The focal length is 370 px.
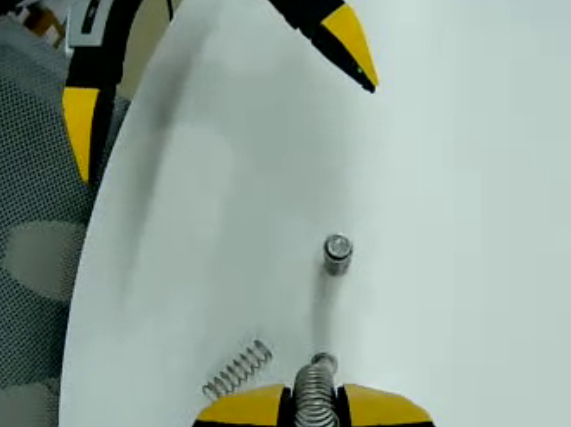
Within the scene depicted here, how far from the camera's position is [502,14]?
0.298 m

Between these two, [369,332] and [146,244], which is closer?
[369,332]

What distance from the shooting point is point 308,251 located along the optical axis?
0.819 feet

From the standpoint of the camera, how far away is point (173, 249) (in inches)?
10.33

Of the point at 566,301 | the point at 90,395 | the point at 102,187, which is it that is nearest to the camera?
the point at 566,301

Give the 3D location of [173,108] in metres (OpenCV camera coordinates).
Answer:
(-0.099, -0.093, 0.303)

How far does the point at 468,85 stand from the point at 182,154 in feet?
0.819

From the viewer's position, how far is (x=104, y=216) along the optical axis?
10.99 inches

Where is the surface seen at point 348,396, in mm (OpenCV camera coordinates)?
(18, 56, 99)

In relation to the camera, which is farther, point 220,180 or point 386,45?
point 386,45

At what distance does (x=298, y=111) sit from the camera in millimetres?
285

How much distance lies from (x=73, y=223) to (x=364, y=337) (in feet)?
0.934

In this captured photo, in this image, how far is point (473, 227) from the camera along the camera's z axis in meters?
0.239

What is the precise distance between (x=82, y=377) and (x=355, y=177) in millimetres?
270

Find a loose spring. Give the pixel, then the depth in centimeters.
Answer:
(236, 367), 22.9 centimeters

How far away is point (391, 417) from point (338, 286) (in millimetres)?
158

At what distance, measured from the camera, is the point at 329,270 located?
9.37 inches

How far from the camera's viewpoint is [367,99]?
0.281 m
